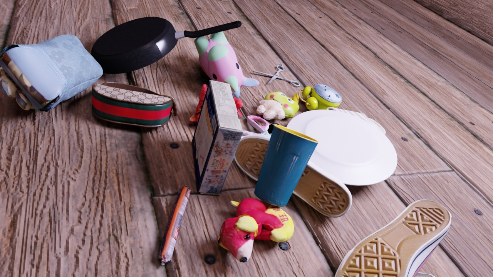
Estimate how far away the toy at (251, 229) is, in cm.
54.9
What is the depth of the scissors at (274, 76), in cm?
103.6
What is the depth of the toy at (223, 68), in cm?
88.0
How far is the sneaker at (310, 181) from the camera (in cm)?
66.0
